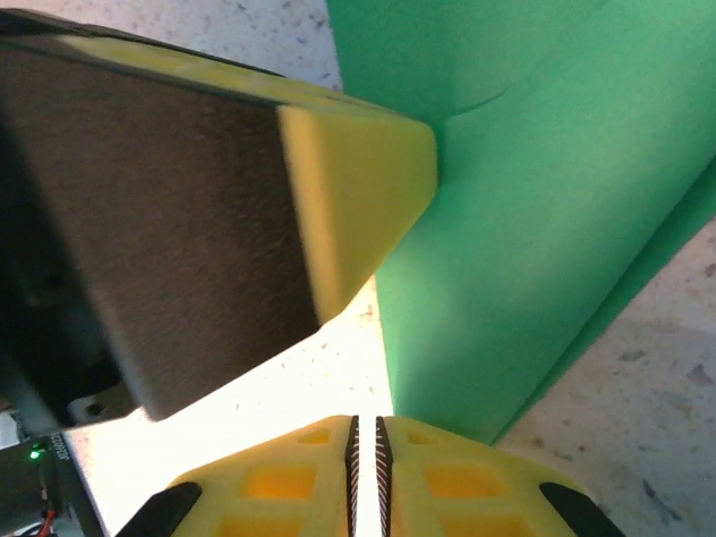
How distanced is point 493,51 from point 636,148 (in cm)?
3.2

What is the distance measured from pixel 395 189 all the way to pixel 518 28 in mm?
37

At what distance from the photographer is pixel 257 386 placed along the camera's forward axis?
149 millimetres

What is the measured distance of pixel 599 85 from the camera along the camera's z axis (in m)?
0.07

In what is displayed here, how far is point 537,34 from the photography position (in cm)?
7.8

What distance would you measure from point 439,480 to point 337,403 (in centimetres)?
5.6

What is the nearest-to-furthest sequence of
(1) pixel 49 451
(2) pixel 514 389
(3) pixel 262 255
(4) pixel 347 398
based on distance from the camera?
(3) pixel 262 255
(2) pixel 514 389
(4) pixel 347 398
(1) pixel 49 451

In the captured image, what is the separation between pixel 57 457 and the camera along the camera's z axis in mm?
340

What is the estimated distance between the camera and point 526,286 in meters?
0.08

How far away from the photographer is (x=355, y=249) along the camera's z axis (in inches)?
2.84

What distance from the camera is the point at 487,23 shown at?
0.275 ft

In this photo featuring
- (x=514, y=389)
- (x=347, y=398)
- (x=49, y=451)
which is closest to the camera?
(x=514, y=389)

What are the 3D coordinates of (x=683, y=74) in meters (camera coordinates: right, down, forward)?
(0.048, -0.028, 0.064)

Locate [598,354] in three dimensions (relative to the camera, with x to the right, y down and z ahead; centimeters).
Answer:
(4.1, 1.5, 7.5)

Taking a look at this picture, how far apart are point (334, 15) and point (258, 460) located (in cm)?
10.3

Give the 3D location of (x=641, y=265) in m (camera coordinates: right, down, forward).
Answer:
(0.045, 0.000, 0.070)

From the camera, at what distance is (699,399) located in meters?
0.07

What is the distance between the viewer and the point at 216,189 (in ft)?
0.19

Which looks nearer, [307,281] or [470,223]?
[307,281]

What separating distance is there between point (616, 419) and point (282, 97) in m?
0.07

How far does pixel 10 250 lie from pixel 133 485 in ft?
0.78

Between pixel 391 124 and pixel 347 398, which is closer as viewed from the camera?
pixel 391 124

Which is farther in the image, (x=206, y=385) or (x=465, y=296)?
(x=465, y=296)
